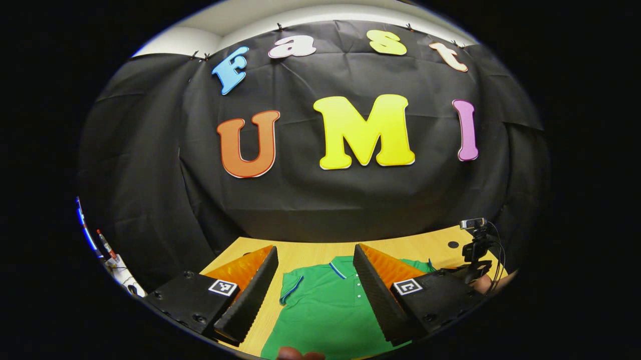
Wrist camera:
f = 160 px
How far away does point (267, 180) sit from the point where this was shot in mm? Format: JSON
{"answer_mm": 578}
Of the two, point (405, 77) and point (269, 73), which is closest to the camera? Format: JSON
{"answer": "point (405, 77)"}
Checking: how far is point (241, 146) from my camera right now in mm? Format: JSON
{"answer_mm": 571}
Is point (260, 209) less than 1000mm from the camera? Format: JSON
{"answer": true}
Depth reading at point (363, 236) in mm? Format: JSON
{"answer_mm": 572}
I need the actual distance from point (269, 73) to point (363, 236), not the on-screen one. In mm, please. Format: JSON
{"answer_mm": 849}
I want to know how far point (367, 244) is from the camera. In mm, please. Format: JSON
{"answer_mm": 551}
